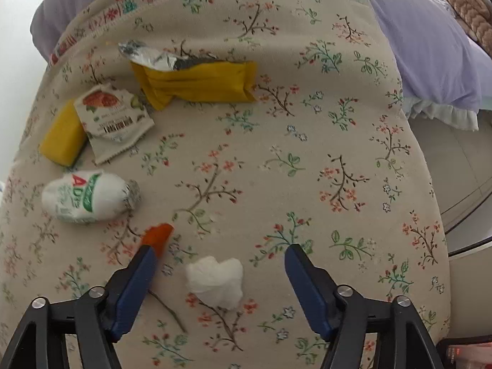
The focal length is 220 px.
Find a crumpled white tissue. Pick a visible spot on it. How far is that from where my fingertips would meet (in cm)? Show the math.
Where the fingertips would meet: pixel (223, 251), depth ≈ 12.9 cm
Crumpled white tissue: pixel (216, 281), depth ≈ 13.8 cm
Ahead = object depth - fingertip depth = 13.8 - 12.9 = 0.9 cm
Right of the fingertips ≈ -0.4 cm
Down from the fingertips ≈ 2.4 cm
Total distance = √(ahead² + right² + down²) = √(0.9² + (-0.4)² + 2.4²) = 2.6 cm
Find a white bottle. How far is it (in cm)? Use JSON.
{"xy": [88, 197], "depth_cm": 17.0}
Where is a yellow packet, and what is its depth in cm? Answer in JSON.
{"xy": [198, 84], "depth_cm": 19.3}
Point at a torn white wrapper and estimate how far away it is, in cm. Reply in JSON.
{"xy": [113, 122], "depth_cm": 21.6}
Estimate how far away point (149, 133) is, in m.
0.223
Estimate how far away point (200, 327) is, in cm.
14.4
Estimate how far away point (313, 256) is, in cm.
15.6
